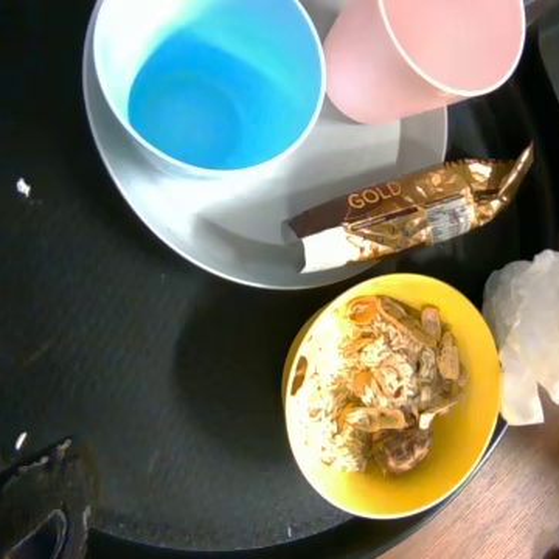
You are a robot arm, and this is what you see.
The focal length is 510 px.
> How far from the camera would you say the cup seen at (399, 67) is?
20.4 centimeters
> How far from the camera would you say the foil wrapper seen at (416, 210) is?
26.8 centimeters
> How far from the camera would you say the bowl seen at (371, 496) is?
25.7 centimeters
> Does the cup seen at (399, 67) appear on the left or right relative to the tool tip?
right
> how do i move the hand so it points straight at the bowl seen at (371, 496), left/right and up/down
right by 1.3 centimeters and down by 14.0 centimeters
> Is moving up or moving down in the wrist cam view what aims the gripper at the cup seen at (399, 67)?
up
